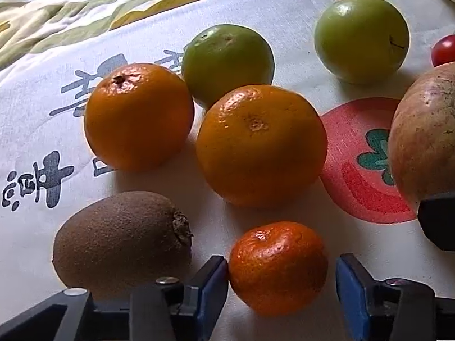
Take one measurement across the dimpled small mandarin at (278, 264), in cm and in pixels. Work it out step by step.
Physical span ≈ 3.5 cm
Edge pixels: (270, 223), (288, 315)
Apparent span = sqrt((288 - 270)^2 + (315 - 223)^2) = 94 px
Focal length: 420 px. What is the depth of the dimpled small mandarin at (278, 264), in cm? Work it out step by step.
Depth = focal length * physical span / apparent span = 420 * 3.5 / 94 = 15.6 cm
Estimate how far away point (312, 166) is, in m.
0.179
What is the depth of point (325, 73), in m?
0.256
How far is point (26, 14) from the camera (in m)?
0.819
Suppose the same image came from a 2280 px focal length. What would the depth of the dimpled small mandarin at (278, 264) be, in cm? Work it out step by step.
Depth = focal length * physical span / apparent span = 2280 * 3.5 / 94 = 84.9 cm
